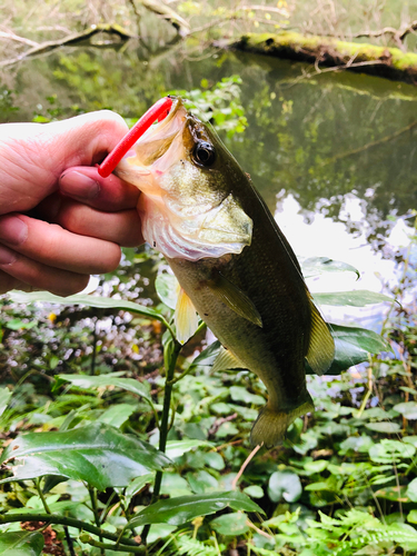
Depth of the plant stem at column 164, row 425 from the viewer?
34.3 centimeters
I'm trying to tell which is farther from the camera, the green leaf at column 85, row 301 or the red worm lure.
the green leaf
